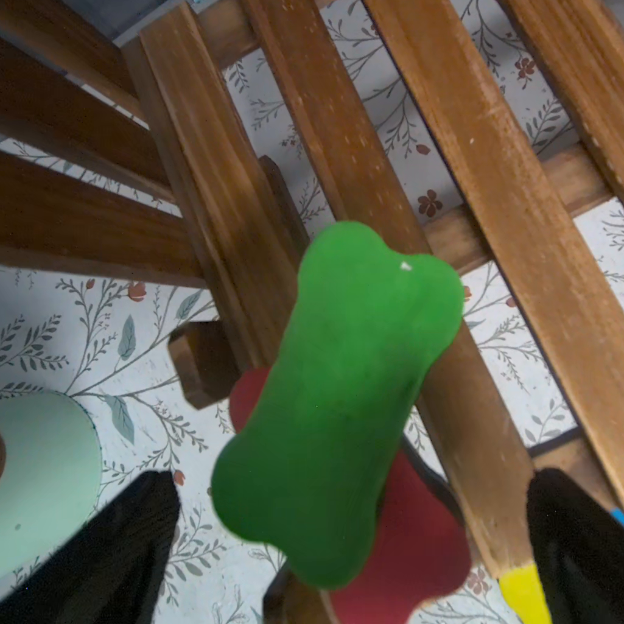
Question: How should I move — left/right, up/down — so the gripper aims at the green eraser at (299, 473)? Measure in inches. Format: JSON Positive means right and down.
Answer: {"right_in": -0.4, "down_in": -0.4}

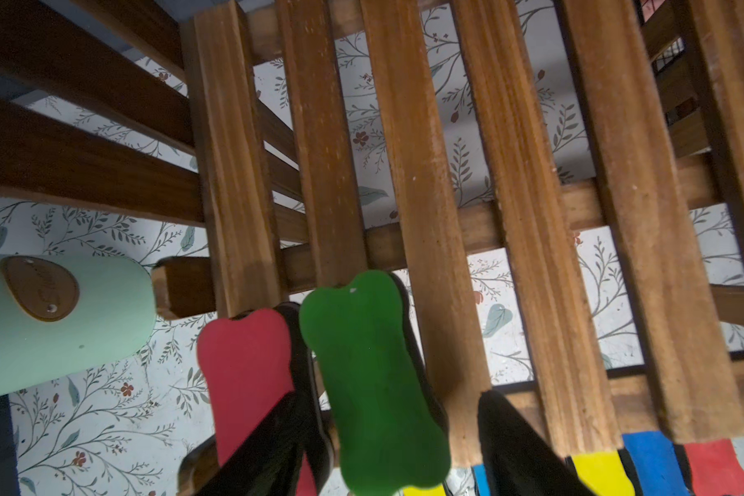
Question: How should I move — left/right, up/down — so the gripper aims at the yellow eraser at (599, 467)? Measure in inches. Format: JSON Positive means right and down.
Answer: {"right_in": 6.4, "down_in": 5.9}

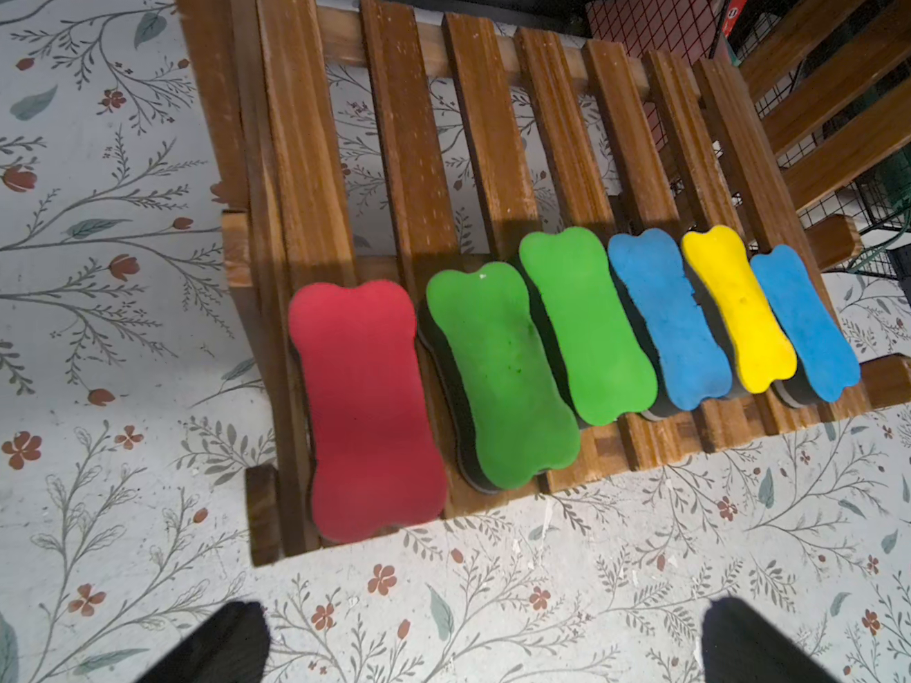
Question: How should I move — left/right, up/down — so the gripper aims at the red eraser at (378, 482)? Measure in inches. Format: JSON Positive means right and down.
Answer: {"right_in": -1.0, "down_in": -0.1}

